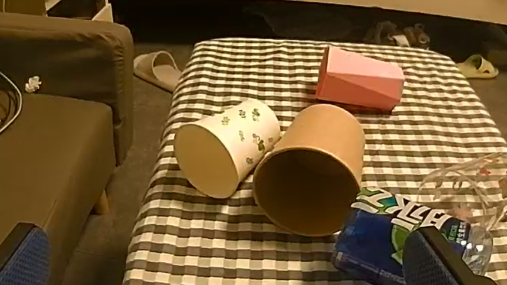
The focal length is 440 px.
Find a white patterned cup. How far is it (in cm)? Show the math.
Location: (220, 149)
Edges: (217, 113), (243, 179)
Span in pixels = √((243 - 217)² + (179 - 113)²) = 71 px
Actual span ≈ 6.0 cm
Distance from the camera = focal length · actual span / span in pixels = 440 · 6.0 / 71 = 37.2 cm
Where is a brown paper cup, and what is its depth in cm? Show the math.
Location: (306, 184)
Edges: (283, 229), (343, 109)
Span in pixels = √((343 - 283)² + (229 - 109)²) = 134 px
Actual span ≈ 11.4 cm
Distance from the camera = focal length · actual span / span in pixels = 440 · 11.4 / 134 = 37.4 cm
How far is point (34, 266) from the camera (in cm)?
9.6
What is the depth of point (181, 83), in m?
0.550
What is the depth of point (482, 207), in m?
0.330
